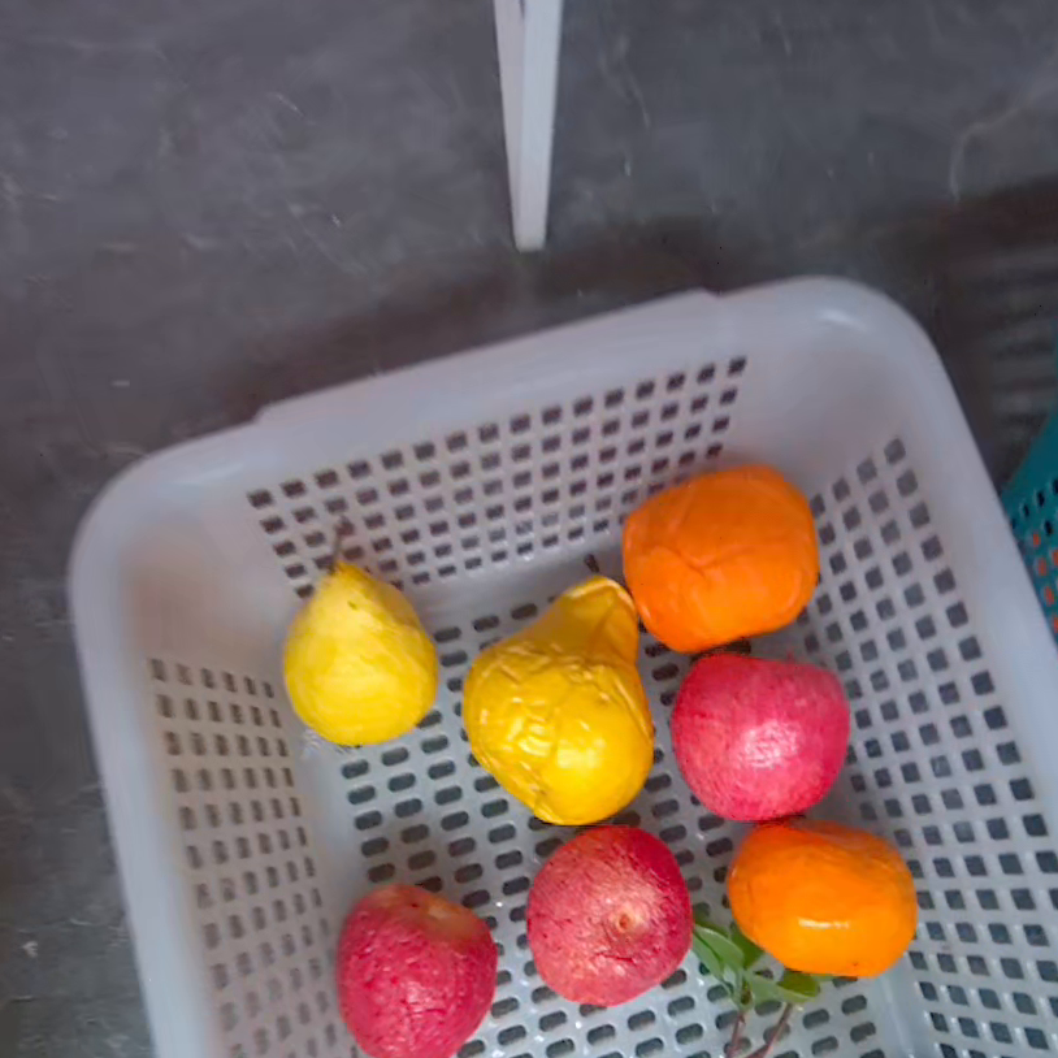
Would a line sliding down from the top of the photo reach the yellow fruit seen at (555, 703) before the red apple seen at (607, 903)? Yes.
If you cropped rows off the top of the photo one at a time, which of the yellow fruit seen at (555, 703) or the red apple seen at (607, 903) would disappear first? The yellow fruit.
